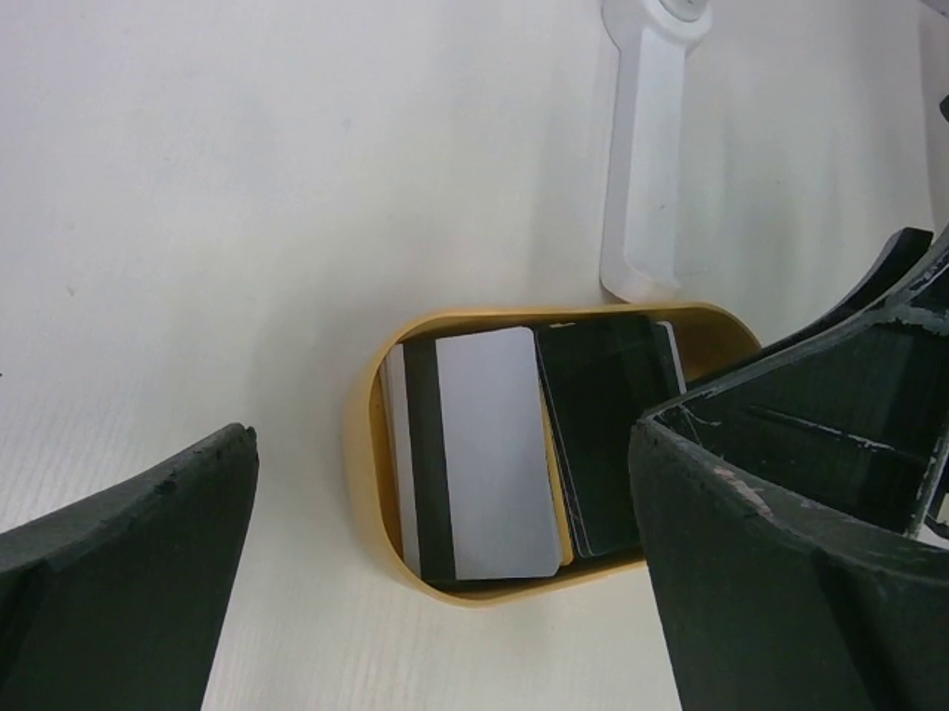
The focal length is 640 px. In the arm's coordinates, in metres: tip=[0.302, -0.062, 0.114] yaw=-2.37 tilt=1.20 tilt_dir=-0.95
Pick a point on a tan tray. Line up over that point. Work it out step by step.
Tan tray: at (715, 339)
Going straight down, the gripper lands at: (362, 472)
Gap right in the image ≈ 0.162 m
Gap up in the image ≈ 0.065 m
Image right, in the arm's axes = (cos(yaw), sin(yaw)) = (cos(-2.37), sin(-2.37)) = (-0.717, -0.697)
Image up, in the arm's axes = (-sin(yaw), cos(yaw)) = (0.697, -0.717)
Move = gap right × image right + gap up × image up = 0.162 × (-0.717, -0.697) + 0.065 × (0.697, -0.717) = (-0.071, -0.160) m
Goal = tip + move = (0.302, -0.062) + (-0.071, -0.160) = (0.231, -0.222) m
Length of the move = √((-0.071)² + (-0.160)²) = 0.175 m
Already lined up (within 0.02 m)? 0.175 ≥ 0.02, so no
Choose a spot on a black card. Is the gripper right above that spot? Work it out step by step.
Black card: at (611, 376)
Going straight down, the gripper lands at: (362, 472)
Gap right in the image ≈ 0.096 m
Gap up in the image ≈ 0.040 m
Image right, in the arm's axes = (cos(yaw), sin(yaw)) = (cos(-2.37), sin(-2.37)) = (-0.717, -0.697)
Image up, in the arm's axes = (-sin(yaw), cos(yaw)) = (0.697, -0.717)
Move = gap right × image right + gap up × image up = 0.096 × (-0.717, -0.697) + 0.040 × (0.697, -0.717) = (-0.041, -0.096) m
Goal = tip + move = (0.302, -0.062) + (-0.041, -0.096) = (0.261, -0.158) m
Length of the move = √((-0.041)² + (-0.096)²) = 0.104 m
Lined up (within 0.02 m)? 0.104 ≥ 0.02, so no
